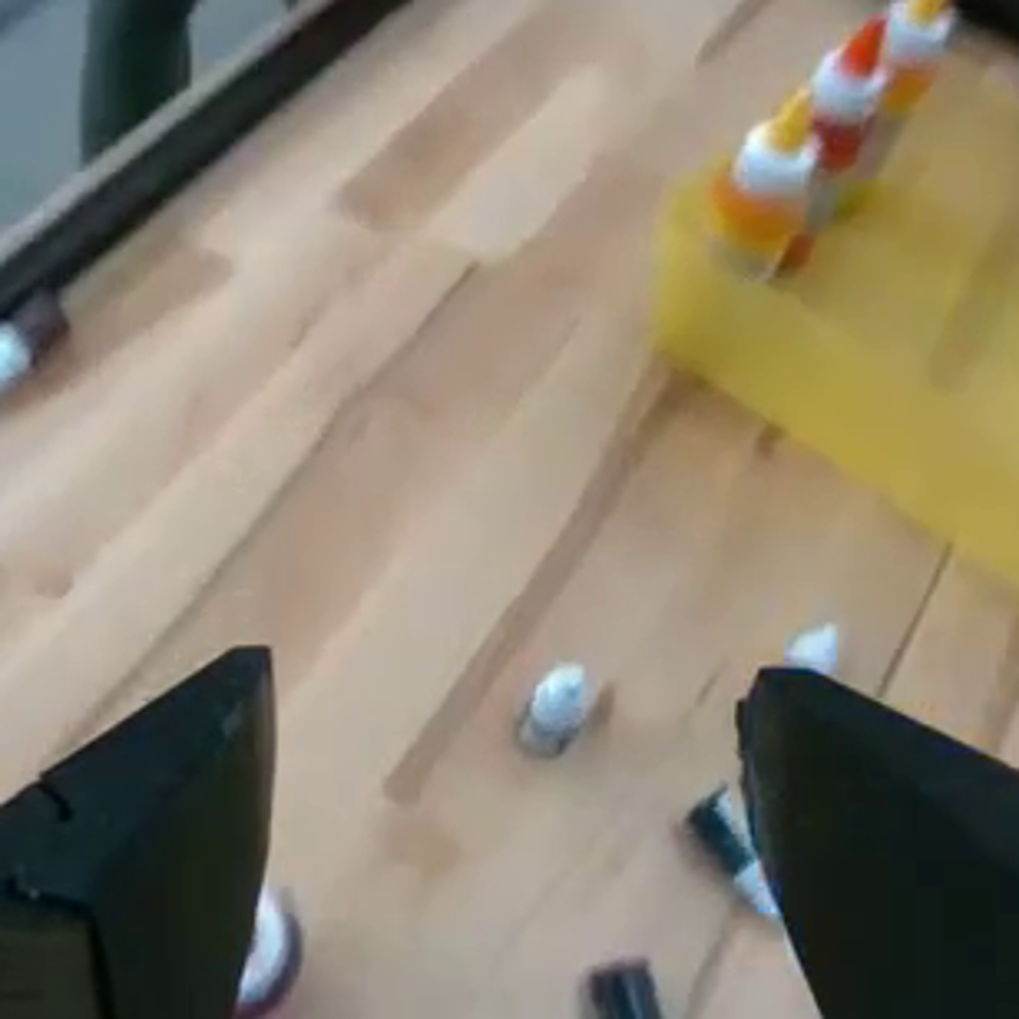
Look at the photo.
Prompt: The orange-tipped bottle near (x=762, y=186) length in centimeters?
Response: approximately 6 cm

